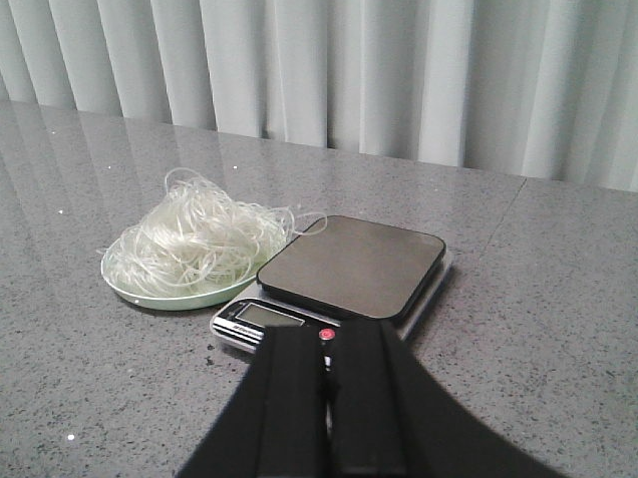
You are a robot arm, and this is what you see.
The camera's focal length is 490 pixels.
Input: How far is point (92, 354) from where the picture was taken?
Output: 404 mm.
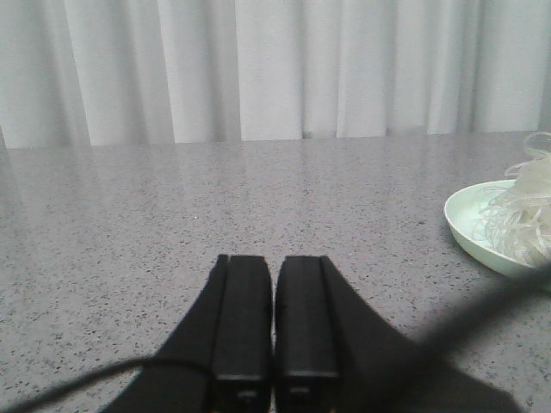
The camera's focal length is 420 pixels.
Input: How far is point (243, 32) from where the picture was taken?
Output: 652 mm.
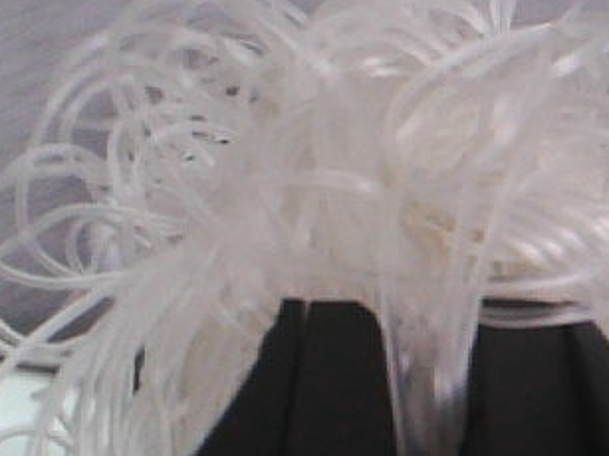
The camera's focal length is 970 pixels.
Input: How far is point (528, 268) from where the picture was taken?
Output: 115 mm.
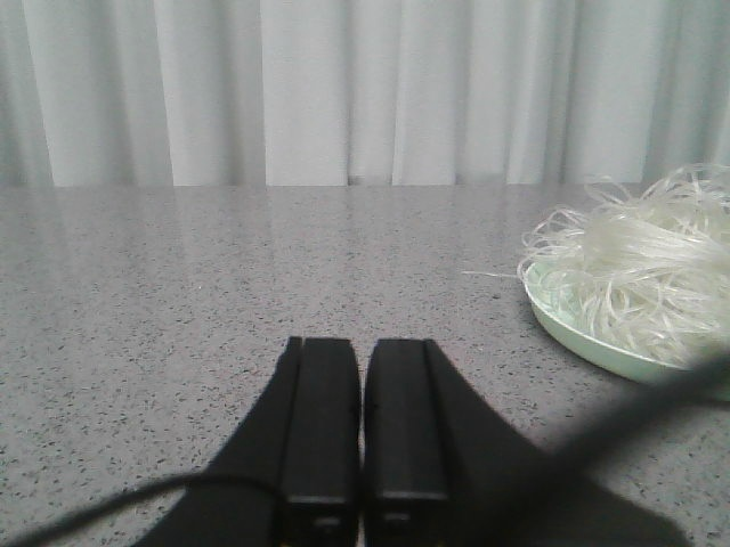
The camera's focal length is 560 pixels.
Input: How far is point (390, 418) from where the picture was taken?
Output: 90 mm.
